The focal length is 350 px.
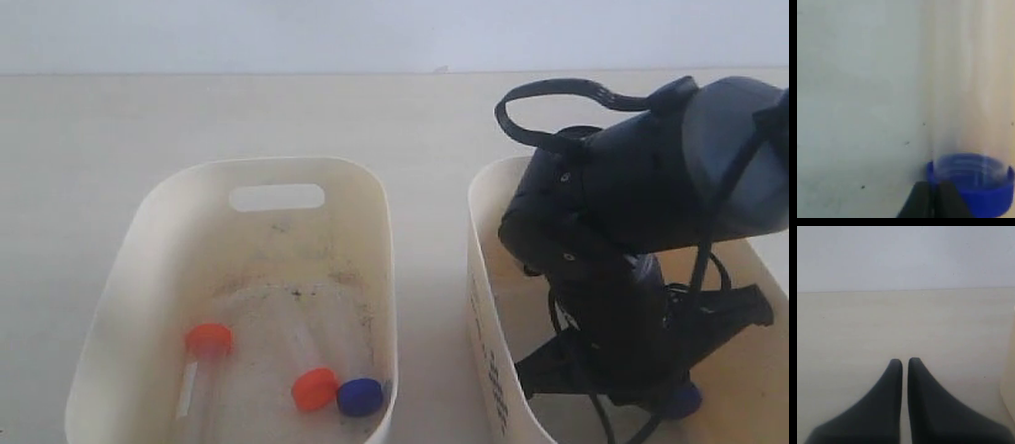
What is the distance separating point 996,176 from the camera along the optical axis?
12.4cm

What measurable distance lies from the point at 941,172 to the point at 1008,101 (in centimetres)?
3.6

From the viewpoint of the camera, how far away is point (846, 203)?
13.1 centimetres

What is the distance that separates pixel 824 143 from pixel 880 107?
0.022 metres

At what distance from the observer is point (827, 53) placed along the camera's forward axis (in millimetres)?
113

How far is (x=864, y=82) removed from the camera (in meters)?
0.120

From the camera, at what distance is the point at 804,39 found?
11.0 cm

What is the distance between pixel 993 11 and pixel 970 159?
2.09 inches

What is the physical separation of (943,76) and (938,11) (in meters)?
0.022

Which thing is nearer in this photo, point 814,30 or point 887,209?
point 814,30

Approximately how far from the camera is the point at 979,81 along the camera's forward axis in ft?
0.408

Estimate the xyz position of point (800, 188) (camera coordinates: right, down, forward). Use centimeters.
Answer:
(-3.6, 2.7, 12.3)

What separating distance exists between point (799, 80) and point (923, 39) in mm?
43

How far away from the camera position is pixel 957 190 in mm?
107

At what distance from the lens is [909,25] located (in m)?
0.120

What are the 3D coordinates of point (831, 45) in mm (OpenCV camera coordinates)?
(-23, -20, 113)

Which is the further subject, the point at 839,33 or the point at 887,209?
the point at 887,209

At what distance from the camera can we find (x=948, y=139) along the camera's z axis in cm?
12.8

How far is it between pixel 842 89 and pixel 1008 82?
6.0 cm

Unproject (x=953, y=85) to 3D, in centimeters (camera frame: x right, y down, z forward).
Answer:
(1.7, -0.8, 12.5)
